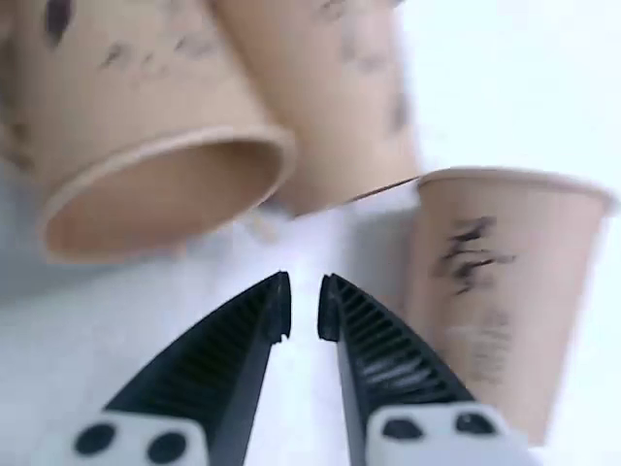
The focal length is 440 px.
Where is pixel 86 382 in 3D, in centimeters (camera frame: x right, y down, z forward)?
(-7.5, 5.4, 15.3)

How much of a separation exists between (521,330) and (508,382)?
0.016 m

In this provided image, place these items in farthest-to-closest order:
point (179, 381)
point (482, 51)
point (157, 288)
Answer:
1. point (482, 51)
2. point (157, 288)
3. point (179, 381)

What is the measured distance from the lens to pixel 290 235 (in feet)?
0.613

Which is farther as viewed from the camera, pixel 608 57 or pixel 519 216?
pixel 608 57

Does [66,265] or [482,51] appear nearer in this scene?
[66,265]

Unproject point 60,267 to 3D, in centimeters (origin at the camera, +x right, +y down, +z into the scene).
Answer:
(-8.7, 1.5, 15.8)

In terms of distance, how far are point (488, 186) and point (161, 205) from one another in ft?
0.382

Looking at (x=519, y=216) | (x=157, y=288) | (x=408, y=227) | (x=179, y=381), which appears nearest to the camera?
(x=179, y=381)

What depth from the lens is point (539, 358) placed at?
0.447 ft

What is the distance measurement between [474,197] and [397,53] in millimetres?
52

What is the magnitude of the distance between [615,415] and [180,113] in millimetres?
245

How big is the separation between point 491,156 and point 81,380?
20.9 cm

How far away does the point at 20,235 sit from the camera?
0.156m

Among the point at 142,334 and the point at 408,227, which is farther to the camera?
the point at 408,227

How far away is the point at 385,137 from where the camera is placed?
13.4 centimetres

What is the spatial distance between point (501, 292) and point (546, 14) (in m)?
0.214

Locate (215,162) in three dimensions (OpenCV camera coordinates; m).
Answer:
(-0.035, -0.025, 0.173)

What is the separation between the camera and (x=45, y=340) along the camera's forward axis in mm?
152

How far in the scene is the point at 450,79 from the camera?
23.2 cm

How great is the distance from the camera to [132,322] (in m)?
0.161

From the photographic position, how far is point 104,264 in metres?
0.163

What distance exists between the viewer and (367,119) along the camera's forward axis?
13.1 cm
